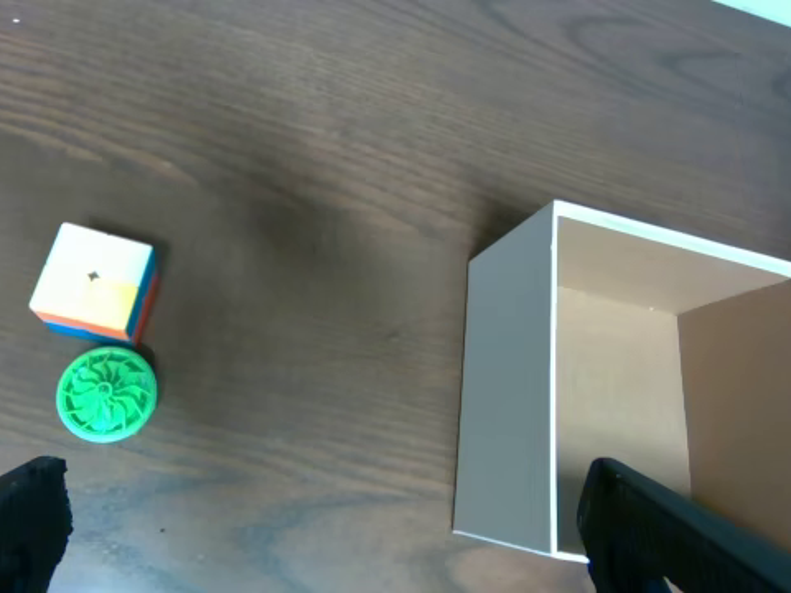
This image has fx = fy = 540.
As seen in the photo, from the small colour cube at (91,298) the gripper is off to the right.
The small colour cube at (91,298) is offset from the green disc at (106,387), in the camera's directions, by 0.1 inches left, 1.9 inches up and 0.5 inches back.
